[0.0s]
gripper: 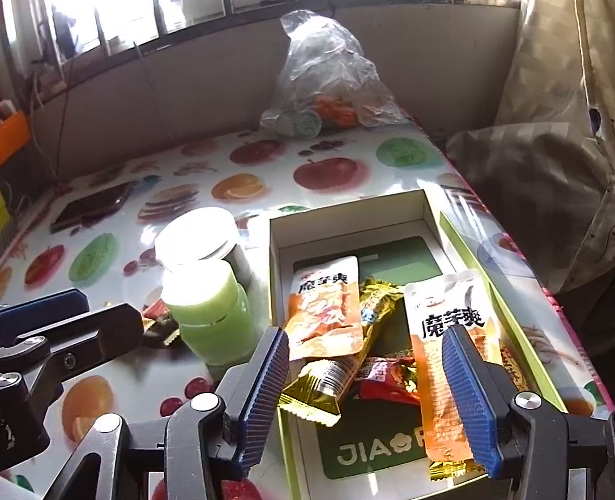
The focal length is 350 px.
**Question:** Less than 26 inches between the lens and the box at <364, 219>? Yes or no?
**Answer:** Yes.

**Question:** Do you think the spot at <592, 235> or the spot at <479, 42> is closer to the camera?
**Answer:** spot at <592, 235>

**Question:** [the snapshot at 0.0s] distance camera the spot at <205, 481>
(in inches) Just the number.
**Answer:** 2

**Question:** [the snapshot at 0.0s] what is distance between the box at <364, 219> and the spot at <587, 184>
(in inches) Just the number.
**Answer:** 17

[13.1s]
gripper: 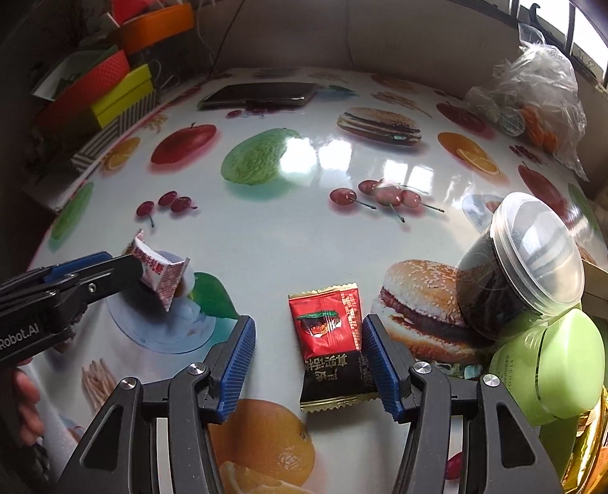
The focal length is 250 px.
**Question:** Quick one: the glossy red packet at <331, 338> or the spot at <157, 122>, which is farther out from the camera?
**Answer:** spot at <157, 122>

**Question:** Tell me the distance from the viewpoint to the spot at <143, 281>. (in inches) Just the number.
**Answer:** 5

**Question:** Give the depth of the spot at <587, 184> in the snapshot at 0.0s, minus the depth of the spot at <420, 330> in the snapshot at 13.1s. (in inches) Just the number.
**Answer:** 13

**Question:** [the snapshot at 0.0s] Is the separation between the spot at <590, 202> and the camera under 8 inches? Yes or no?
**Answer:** No.

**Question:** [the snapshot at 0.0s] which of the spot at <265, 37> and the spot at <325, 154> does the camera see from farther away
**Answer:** spot at <265, 37>

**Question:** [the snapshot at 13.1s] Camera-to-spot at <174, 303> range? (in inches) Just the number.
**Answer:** 5

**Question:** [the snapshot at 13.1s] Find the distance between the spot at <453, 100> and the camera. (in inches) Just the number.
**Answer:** 12

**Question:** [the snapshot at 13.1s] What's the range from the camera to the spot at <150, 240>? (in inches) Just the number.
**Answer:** 7

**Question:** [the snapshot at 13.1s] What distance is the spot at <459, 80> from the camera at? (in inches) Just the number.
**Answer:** 12

